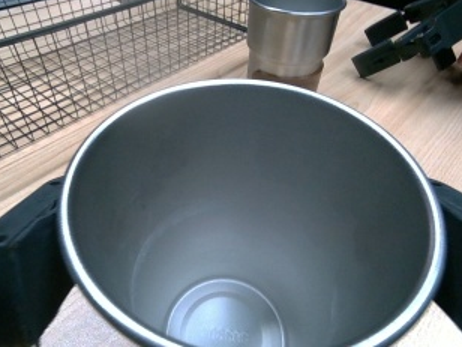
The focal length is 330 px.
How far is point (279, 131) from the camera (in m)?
0.102
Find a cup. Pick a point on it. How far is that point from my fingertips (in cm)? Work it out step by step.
Where the fingertips would meet: at (234, 188), depth ≈ 11.4 cm
Cup: at (276, 50), depth ≈ 25.8 cm
Ahead = object depth − fingertip depth = 25.8 − 11.4 = 14.4 cm
Right of the fingertips ≈ 4.6 cm
Down from the fingertips ≈ -10.0 cm
Total distance = √(ahead² + right² + down²) = √(14.4² + 4.6² + (-10.0)²) = 18.1 cm
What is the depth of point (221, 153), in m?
0.111
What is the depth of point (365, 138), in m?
0.087
